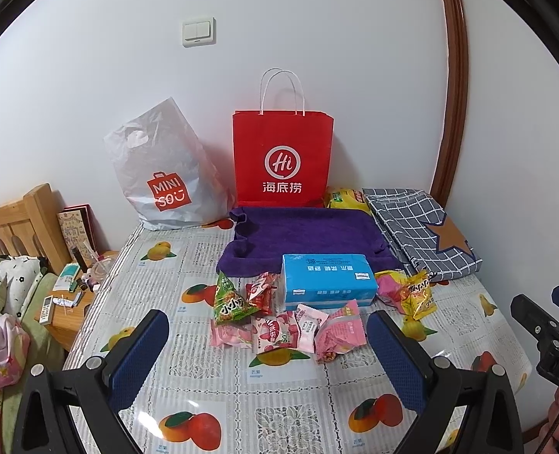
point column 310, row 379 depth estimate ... 27.0 cm
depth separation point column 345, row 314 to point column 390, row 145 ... 36.6 cm
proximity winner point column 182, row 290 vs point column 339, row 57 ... point column 182, row 290
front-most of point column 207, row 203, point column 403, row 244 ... point column 403, row 244
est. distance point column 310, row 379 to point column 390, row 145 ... 68.1 cm
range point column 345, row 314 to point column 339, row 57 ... 63.2 cm
